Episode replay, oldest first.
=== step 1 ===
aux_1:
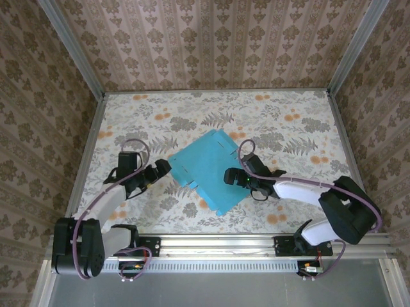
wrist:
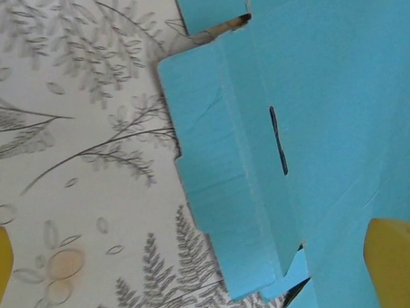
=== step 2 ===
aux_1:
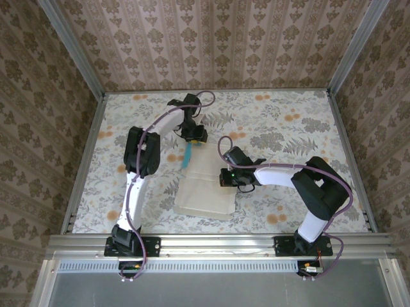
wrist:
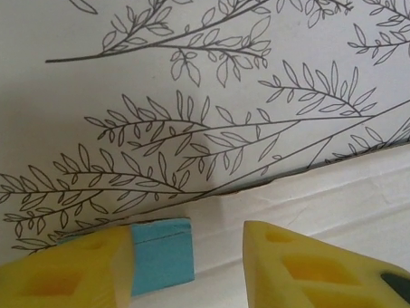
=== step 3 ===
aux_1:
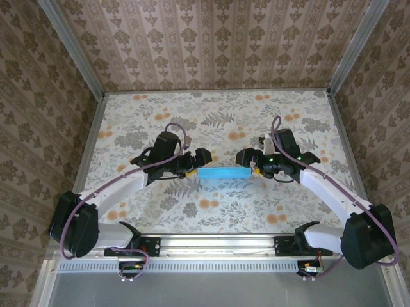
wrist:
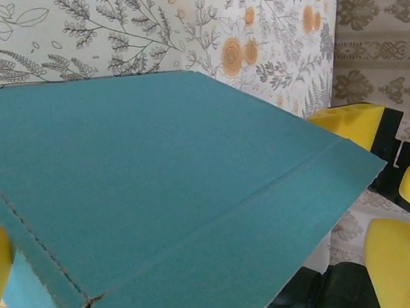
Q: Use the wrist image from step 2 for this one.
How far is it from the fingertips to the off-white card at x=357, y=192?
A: 2.5 inches.
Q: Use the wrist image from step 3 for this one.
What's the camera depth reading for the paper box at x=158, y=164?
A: 5.6 inches.
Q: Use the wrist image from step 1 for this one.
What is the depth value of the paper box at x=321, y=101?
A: 8.3 inches.
